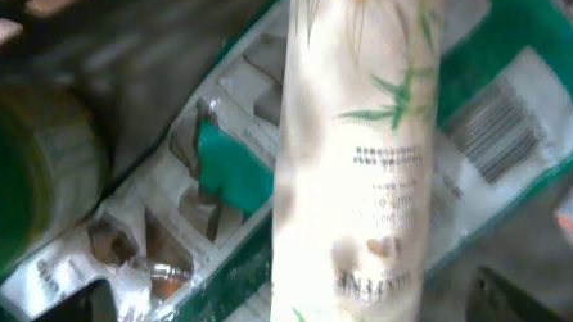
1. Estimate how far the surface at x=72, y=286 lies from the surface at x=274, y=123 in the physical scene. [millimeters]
Roughly 116 mm.
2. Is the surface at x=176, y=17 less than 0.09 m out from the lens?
no
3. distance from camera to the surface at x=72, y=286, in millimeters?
I'd estimate 185 mm.
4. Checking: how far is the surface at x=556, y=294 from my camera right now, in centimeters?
Close to 19.1 cm.
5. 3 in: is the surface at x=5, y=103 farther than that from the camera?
yes
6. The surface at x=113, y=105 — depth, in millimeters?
The depth is 185 mm.
